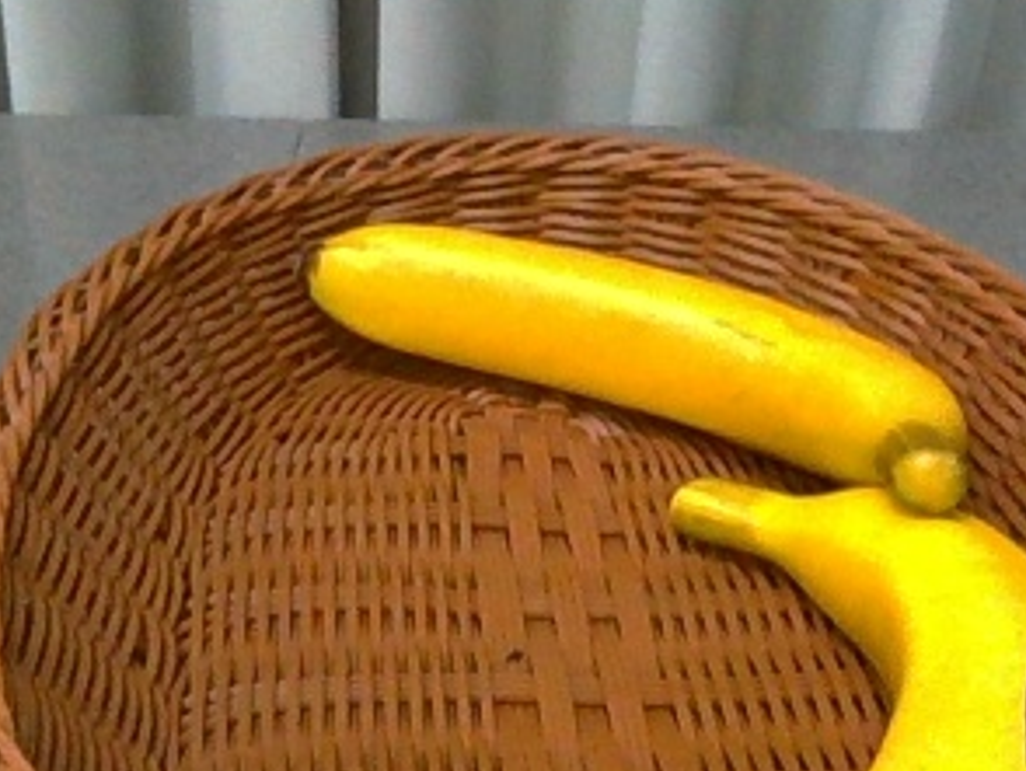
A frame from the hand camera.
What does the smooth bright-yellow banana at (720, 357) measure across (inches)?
1.5 in
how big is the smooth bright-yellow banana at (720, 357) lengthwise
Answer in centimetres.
18.1 cm
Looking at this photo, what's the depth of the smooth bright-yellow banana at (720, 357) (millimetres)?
364 mm
